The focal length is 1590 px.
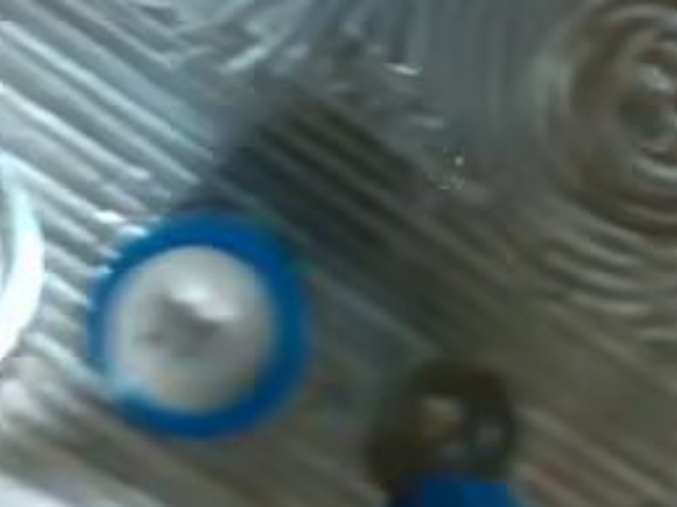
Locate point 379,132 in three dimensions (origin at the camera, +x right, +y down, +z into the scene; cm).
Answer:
(0.5, -1.3, 17.9)

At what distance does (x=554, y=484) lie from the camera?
182mm

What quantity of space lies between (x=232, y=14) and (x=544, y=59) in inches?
1.38

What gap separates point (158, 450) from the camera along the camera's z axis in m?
0.18

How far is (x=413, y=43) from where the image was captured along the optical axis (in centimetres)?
17.9

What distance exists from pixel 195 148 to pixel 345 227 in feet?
0.06

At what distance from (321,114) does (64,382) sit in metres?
0.04

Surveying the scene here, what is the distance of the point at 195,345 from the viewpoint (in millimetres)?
134

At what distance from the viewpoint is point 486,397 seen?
0.18m

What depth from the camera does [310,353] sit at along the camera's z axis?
18.0 cm

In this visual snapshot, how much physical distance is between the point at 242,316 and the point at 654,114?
6.8 cm

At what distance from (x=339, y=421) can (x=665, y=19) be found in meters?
0.06

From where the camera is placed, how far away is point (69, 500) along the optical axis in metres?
0.18

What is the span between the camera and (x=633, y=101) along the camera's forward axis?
0.18 meters

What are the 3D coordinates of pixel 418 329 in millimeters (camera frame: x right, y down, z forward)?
(9, 9, 180)

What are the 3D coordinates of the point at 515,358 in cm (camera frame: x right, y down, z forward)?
(2.0, 1.2, 18.1)

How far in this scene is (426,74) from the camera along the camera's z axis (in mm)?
179
